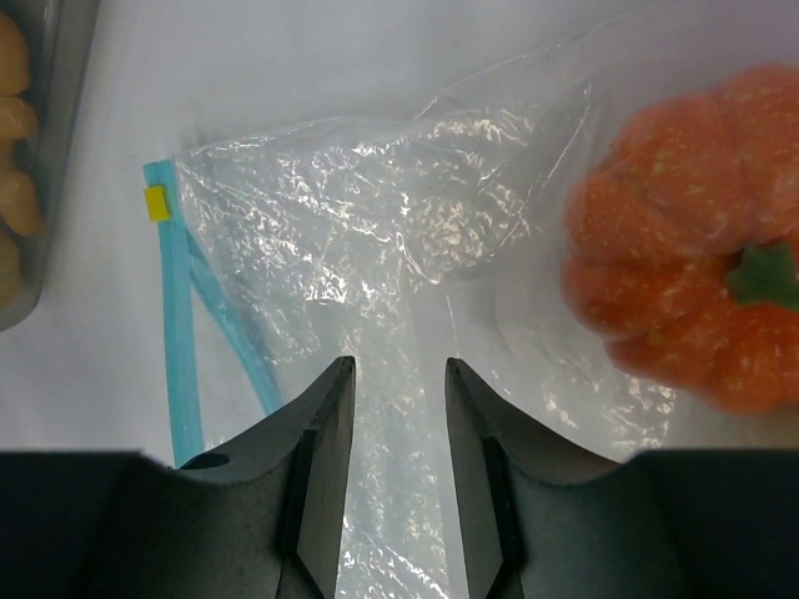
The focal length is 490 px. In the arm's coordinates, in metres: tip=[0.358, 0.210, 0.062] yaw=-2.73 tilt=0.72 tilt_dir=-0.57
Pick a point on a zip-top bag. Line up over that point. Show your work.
Zip-top bag: pixel (375, 225)
Where the gripper would land: (455, 320)
Gap right in the picture ≈ -0.035 m
Gap up in the picture ≈ 0.036 m
Picture right, in the arm's axes = (cos(yaw), sin(yaw)) = (cos(-2.73), sin(-2.73)) = (-0.916, -0.400)
Picture up, in the arm's axes = (-sin(yaw), cos(yaw)) = (0.400, -0.916)
Move = gap right · picture right + gap up · picture up = -0.035 · (-0.916, -0.400) + 0.036 · (0.400, -0.916) = (0.046, -0.019) m
Target = tip + move = (0.358, 0.210) + (0.046, -0.019) = (0.404, 0.191) m
Length of the move = √(0.046² + (-0.019)²) = 0.050 m
Lined up already (within 0.02 m)? 0.050 ≥ 0.02, so no
